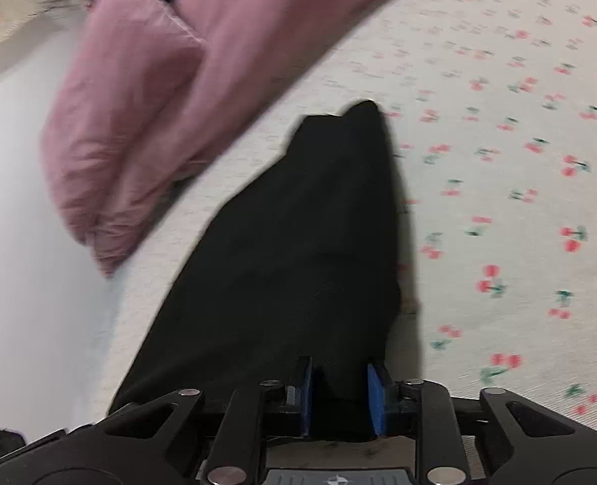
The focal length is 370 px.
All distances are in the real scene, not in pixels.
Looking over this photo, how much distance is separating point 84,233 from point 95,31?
543 mm

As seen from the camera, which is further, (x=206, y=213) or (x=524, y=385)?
(x=206, y=213)

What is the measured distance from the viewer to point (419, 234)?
0.691 feet

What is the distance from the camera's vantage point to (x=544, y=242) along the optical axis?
146 millimetres

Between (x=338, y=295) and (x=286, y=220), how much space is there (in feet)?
0.320

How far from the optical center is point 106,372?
0.641 metres

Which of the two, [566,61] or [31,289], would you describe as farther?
[31,289]

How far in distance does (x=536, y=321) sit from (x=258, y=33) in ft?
1.870

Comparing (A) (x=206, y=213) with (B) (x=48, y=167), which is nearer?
(A) (x=206, y=213)

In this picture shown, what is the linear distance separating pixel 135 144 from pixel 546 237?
2.464ft

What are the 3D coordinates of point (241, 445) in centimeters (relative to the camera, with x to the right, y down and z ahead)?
(-1.1, 3.7, 6.2)

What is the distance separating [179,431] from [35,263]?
171.4 cm

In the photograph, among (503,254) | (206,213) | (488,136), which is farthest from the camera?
(206,213)

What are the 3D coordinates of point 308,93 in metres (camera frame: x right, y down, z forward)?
(0.010, -0.206, 0.488)

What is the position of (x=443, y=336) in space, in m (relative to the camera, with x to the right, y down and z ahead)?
(0.069, 0.045, 0.166)

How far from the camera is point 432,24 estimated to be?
335 mm

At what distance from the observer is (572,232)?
0.136 metres

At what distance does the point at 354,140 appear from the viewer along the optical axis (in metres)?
0.260

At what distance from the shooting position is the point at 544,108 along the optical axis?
178 millimetres

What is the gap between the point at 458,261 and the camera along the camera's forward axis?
0.181 metres

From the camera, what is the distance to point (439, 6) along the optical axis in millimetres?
349

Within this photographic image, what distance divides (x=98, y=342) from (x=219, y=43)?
0.703 m

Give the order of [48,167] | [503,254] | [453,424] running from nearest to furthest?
[453,424] < [503,254] < [48,167]
